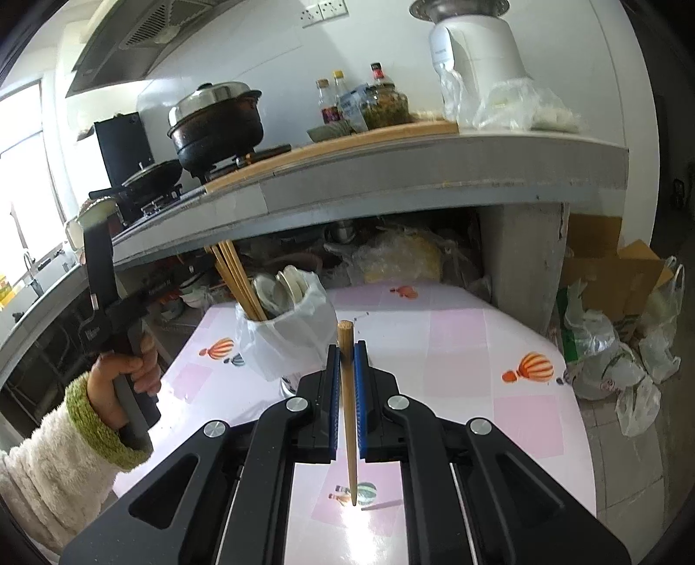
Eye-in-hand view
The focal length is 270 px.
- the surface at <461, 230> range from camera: 0.718 metres.
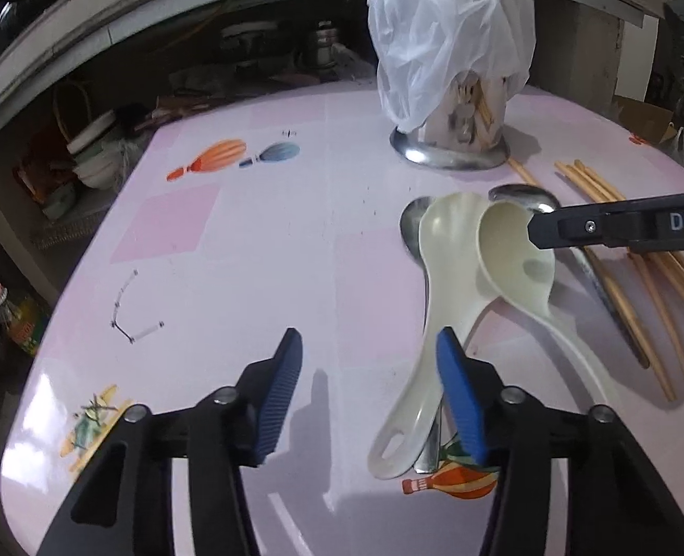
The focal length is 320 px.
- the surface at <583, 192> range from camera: 0.215 metres.
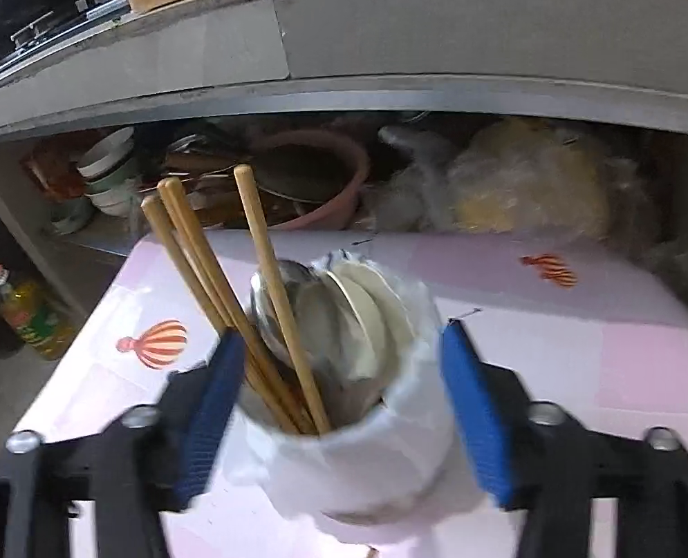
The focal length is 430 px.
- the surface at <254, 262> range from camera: 0.473 metres.
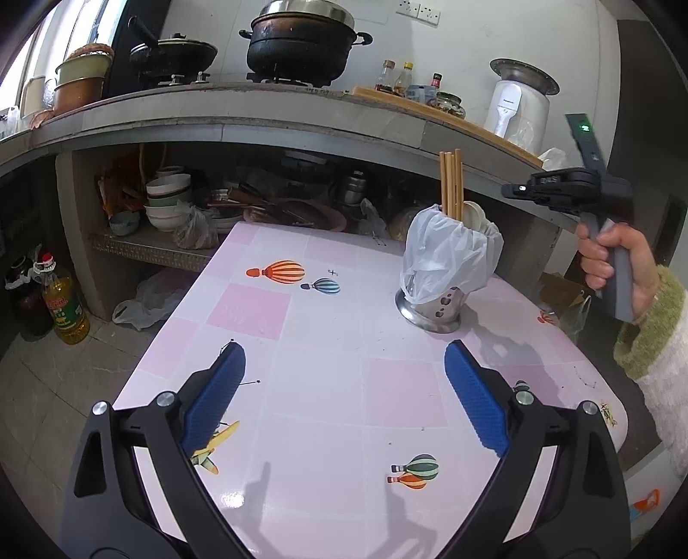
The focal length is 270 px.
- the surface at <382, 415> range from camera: 0.248 metres.
